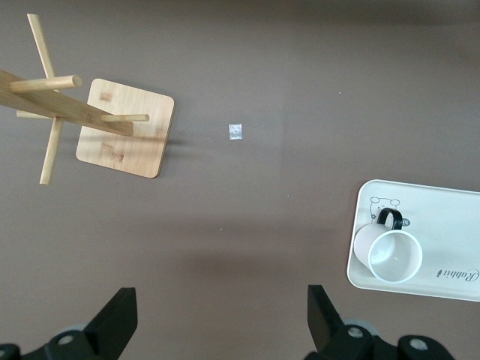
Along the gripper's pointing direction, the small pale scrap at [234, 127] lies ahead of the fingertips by 0.412 m.
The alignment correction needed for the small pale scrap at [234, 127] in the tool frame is 0.006 m to the left and 0.134 m up.
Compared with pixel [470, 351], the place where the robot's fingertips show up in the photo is higher.
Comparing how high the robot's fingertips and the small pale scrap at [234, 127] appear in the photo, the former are lower.
